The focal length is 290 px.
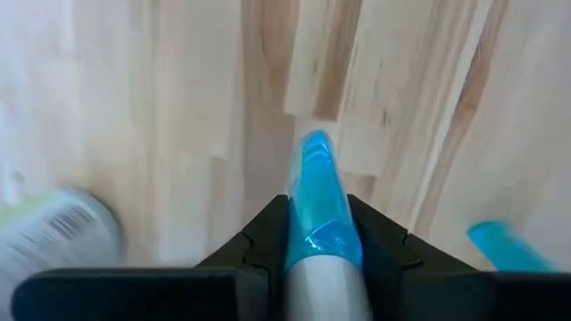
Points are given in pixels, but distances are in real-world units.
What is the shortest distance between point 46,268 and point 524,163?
37.6 centimetres

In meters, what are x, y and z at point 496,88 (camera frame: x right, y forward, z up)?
(0.156, 0.213, 0.055)

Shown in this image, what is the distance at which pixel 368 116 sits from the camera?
0.752 ft

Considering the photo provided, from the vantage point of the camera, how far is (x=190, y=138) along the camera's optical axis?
250 millimetres

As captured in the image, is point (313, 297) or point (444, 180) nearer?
point (313, 297)

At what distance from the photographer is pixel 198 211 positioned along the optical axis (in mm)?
273

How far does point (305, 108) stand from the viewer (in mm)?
232

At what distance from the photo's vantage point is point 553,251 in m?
0.251

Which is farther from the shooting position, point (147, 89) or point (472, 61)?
point (147, 89)

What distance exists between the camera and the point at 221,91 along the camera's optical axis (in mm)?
234

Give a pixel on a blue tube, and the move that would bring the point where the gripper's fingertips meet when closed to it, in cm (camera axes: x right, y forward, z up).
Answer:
[314,178], offset (-0.1, -1.1, 1.4)

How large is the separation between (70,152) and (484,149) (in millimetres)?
361

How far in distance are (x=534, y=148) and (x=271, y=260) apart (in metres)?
0.258

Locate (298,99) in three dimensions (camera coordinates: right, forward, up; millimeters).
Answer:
(9, 230, 51)

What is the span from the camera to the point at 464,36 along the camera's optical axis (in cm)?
20.4

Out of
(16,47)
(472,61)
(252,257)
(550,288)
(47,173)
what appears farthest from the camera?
(47,173)

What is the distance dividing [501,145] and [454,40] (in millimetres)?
92

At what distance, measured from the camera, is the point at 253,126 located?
0.790ft
